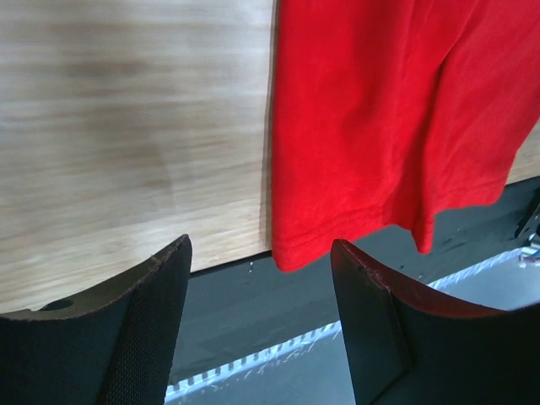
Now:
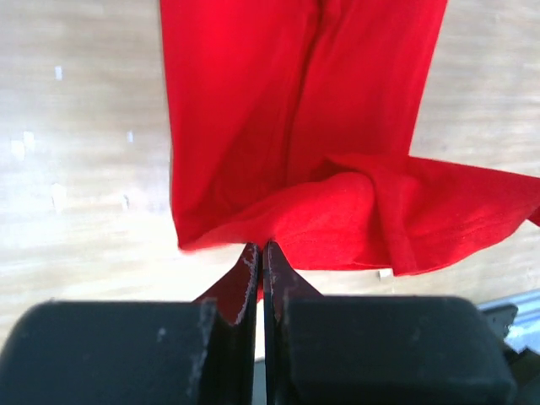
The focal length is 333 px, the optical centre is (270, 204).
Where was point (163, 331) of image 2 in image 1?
on the gripper
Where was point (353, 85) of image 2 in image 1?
out of view
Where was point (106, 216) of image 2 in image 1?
out of view
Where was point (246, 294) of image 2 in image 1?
on the gripper
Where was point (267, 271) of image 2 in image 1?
on the gripper
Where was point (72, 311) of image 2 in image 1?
on the gripper
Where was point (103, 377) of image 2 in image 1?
on the gripper
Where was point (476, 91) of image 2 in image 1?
out of view
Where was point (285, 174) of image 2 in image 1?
out of view
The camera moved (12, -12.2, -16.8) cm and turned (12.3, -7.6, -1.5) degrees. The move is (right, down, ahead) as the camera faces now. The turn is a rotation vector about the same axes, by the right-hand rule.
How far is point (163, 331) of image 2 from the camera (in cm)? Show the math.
Match in image 1: it moves with the camera, so can't triangulate
Depth ≈ 3.2 cm
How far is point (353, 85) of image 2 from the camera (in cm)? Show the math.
Match in image 1: out of view, so can't triangulate
Depth ≈ 28.2 cm
